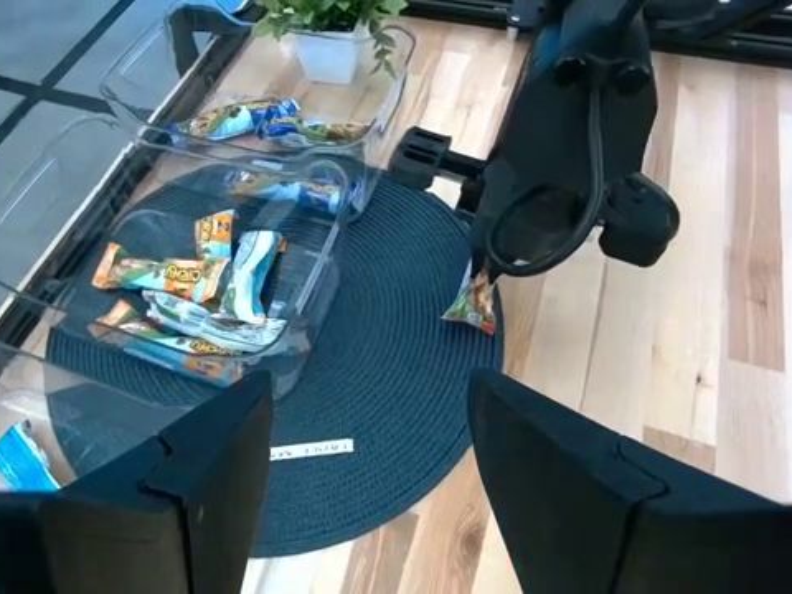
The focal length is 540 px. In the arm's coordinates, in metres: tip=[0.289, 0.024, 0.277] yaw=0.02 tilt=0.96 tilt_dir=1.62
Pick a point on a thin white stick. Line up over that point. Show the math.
Thin white stick: pixel (314, 447)
Going straight down, the gripper lands at: (365, 583)
Offset right in the image ≈ -0.033 m
Offset up in the image ≈ 0.090 m
Image right, in the arm's axes = (cos(yaw), sin(yaw)) = (cos(0.02), sin(0.02)) = (1.000, 0.020)
Image up, in the arm's axes = (-sin(yaw), cos(yaw)) = (-0.020, 1.000)
Move = offset right * image right + offset up * image up = -0.033 * (1.000, 0.020) + 0.090 * (-0.020, 1.000) = (-0.035, 0.089) m
Goal = tip + move = (0.289, 0.024) + (-0.035, 0.089) = (0.254, 0.113) m
Distance to move = sqrt((-0.035)^2 + 0.089^2) = 0.096 m
Already lined up (within 0.02 m)? 0.096 >= 0.02, so no
